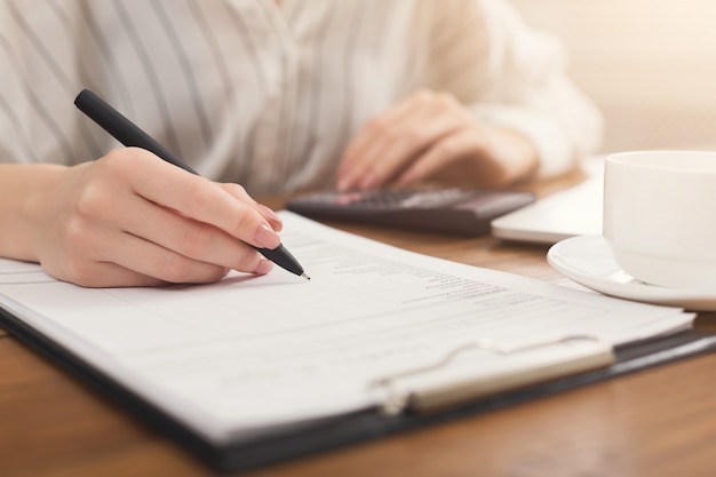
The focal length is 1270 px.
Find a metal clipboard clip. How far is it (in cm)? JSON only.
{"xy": [492, 383], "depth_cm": 51.0}
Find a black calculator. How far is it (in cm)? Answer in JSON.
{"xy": [414, 208], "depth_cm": 84.3}
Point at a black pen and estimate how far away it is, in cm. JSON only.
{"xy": [150, 144], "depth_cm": 68.9}
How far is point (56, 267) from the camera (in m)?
0.669
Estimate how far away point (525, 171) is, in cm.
112.5
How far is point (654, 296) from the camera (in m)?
0.600
